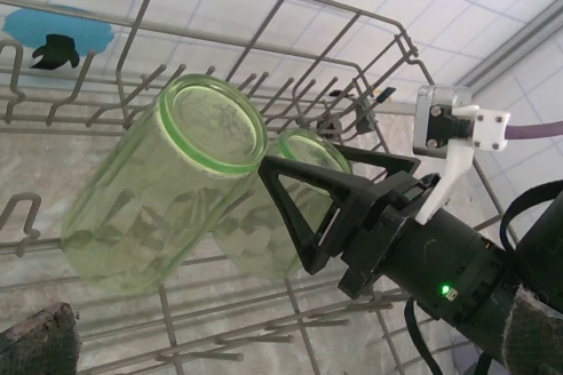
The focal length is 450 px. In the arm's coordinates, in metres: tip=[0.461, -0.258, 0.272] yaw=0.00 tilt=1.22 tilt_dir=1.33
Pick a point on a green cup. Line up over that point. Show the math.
Green cup: at (248, 238)
Going straight down, the gripper lands: below the picture
Gap right in the picture ≈ 0.081 m
Gap up in the picture ≈ 0.136 m
Picture right, in the arm's axes = (cos(yaw), sin(yaw)) = (cos(0.00), sin(0.00)) = (1.000, 0.000)
Picture up, in the arm's axes = (-sin(yaw), cos(yaw)) = (0.000, 1.000)
Move = gap right * picture right + gap up * picture up = 0.081 * (1.000, 0.000) + 0.136 * (0.000, 1.000) = (0.081, 0.136) m
New position = tip + move = (0.461, -0.258) + (0.081, 0.136) = (0.542, -0.122) m
Distance to move = sqrt(0.081^2 + 0.136^2) = 0.158 m
Lined up before the move (within 0.02 m)? 0.158 >= 0.02, so no
